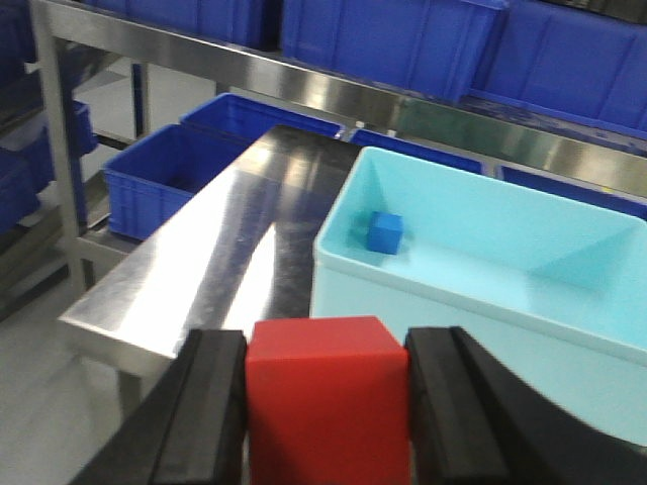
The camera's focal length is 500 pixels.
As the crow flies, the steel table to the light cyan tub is 29.0 cm.
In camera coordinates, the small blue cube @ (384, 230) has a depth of 55.5 cm.
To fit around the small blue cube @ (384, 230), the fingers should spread 4.0 cm.
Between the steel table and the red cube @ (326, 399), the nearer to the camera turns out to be the red cube.
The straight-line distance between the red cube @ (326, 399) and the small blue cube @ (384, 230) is 45.9 cm.
